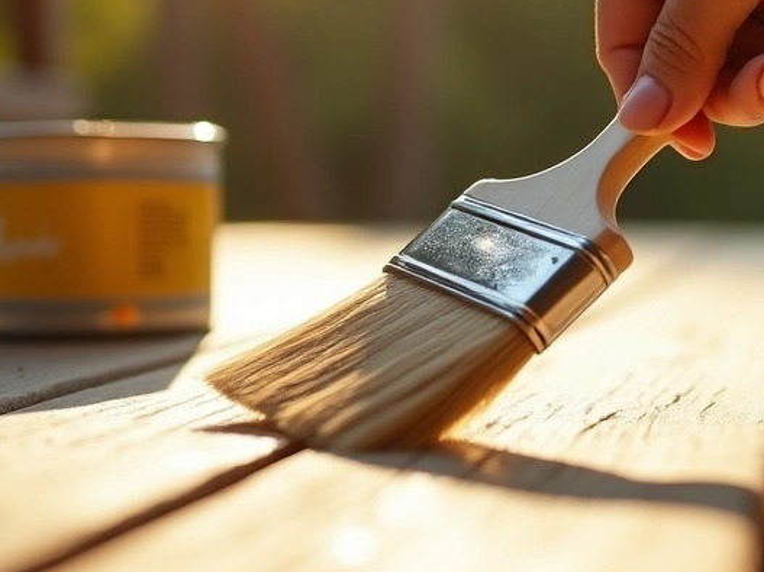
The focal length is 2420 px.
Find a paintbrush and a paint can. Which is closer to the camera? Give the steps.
Paintbrush: pixel (450, 307), depth ~ 73.8 cm
Paint can: pixel (86, 226), depth ~ 90.9 cm
Depths: 73.8 < 90.9
Closer to the camera: paintbrush
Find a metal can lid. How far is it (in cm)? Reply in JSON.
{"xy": [86, 149], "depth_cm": 90.8}
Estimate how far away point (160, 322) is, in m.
0.93
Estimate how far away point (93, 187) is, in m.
0.91
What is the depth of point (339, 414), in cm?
68.3
